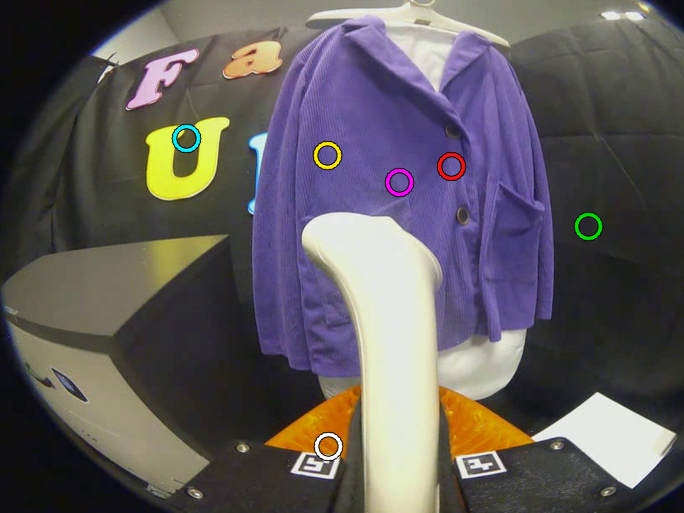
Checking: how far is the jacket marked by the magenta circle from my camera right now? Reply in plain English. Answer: I'd estimate 30.4cm.
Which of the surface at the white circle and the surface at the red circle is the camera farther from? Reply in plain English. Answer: The surface at the red circle, it's more distant.
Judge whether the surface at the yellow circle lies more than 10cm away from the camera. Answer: yes
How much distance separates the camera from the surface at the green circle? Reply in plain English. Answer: Depth: 51.7cm.
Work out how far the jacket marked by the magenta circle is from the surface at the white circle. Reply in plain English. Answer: Somewhere around 29.6cm.
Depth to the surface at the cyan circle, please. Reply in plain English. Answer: Its depth is about 75.8cm.
